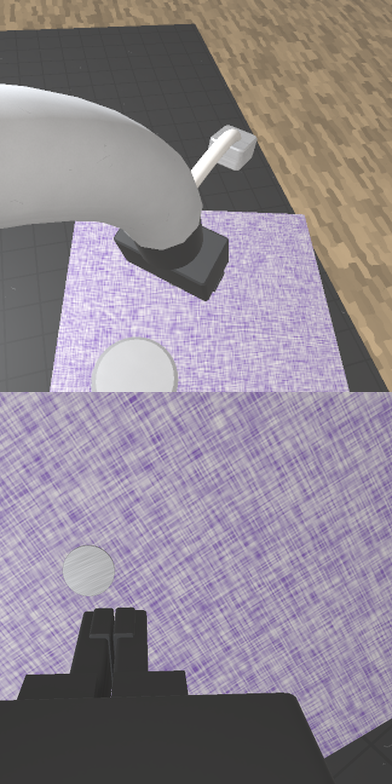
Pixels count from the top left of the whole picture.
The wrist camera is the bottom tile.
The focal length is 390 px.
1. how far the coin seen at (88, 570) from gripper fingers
4.8 centimeters.
